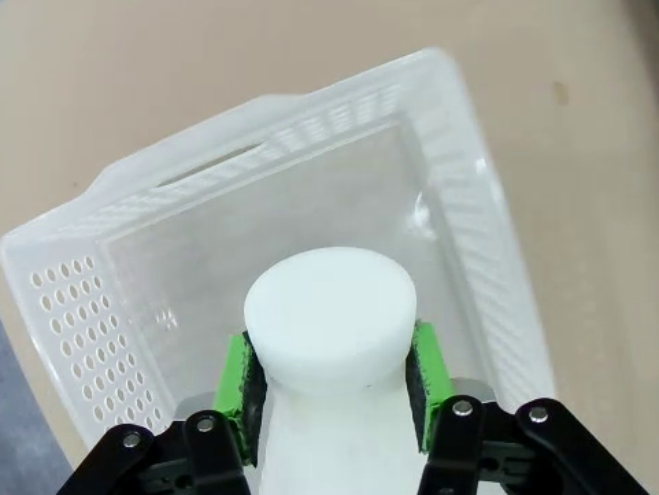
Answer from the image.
Q: Quick one: depth of point (440,141)?
A: ~21.0 centimeters.
Q: Quick one: depth of point (306,491)?
A: ~13.8 centimeters.
Q: Quick one: depth of point (441,450)?
A: ~9.2 centimeters.
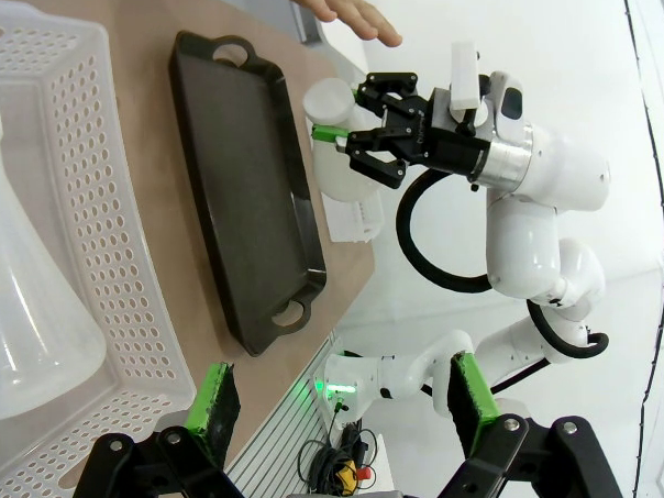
Q: Quick one: depth of point (450,167)?
A: ~38.8 centimeters.
Q: Quick one: depth of point (504,445)?
A: ~8.7 centimeters.
Q: Quick one: depth of point (333,265)?
A: ~80.4 centimeters.
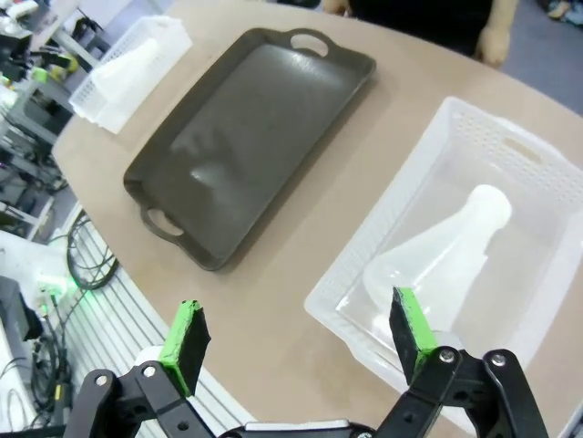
Q: Quick one: depth of point (507,139)?
A: ~32.4 centimeters.
Q: Quick one: depth of point (124,31)?
A: ~261.1 centimeters.
Q: Quick one: depth of point (171,58)?
A: ~62.2 centimeters.
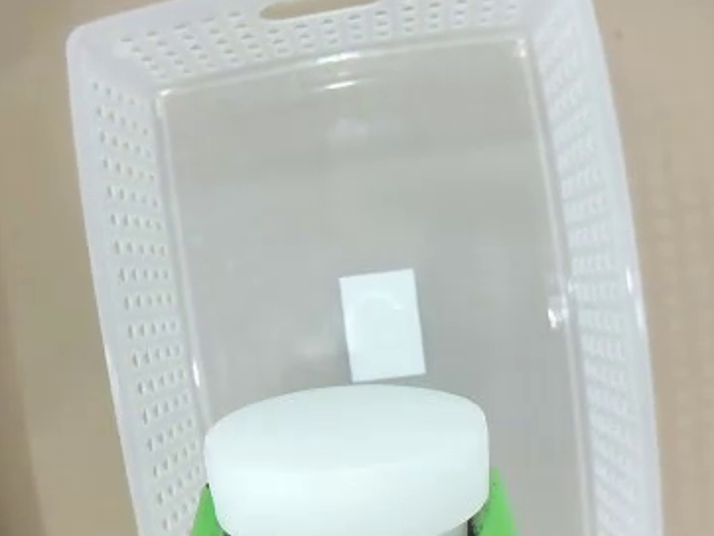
Q: Quick one: depth of point (125,379)?
A: ~27.1 centimeters.
Q: Quick one: depth of point (395,162)?
A: ~34.0 centimeters.
Q: Quick one: depth of point (608,357)?
A: ~28.8 centimeters.
